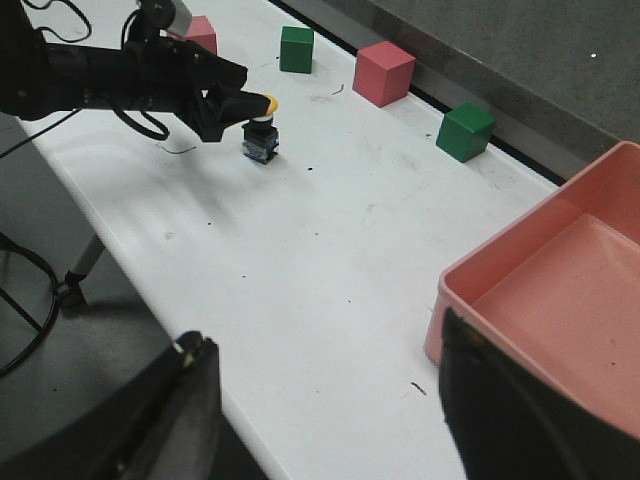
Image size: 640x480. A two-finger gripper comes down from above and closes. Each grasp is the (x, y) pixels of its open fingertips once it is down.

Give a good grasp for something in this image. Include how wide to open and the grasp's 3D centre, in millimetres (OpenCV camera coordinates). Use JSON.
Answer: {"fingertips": [[439, 121], [489, 152]], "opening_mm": 81, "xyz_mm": [192, -119, 644]}

